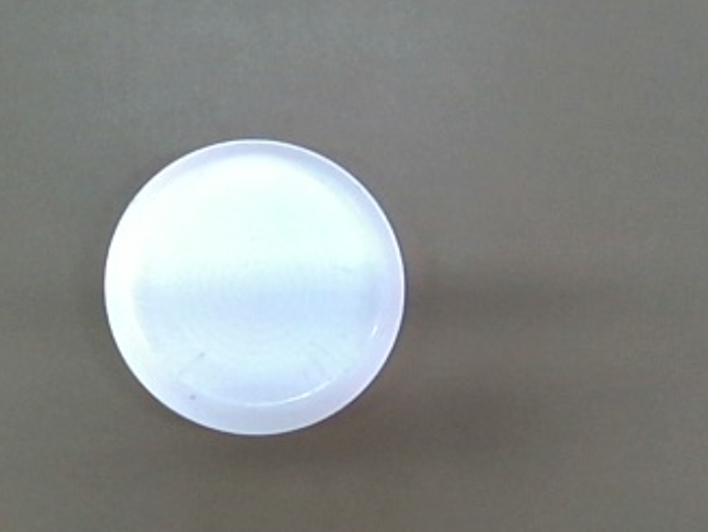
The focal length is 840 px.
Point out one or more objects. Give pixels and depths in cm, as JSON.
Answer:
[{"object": "white plate", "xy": [257, 289], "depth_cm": 53.1}]

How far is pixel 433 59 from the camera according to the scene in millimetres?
523

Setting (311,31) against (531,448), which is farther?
(531,448)

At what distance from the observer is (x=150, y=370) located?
0.527 meters

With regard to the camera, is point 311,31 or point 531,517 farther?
point 531,517

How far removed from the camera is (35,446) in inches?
21.26

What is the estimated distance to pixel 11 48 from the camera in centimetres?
50.9

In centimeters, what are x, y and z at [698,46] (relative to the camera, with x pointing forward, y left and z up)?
(53.0, -21.6, 13.8)

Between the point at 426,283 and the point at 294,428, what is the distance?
125 mm

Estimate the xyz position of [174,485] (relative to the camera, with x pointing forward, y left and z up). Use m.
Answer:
(0.548, 0.118, -0.144)

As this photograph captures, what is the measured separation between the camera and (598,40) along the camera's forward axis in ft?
1.728

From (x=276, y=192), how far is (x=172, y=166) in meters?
0.065

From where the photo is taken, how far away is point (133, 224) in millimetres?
514

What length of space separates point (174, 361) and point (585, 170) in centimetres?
28.7

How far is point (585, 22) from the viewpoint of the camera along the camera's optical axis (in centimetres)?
52.5

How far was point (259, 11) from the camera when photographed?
20.25 inches

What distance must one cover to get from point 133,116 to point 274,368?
18.1 centimetres
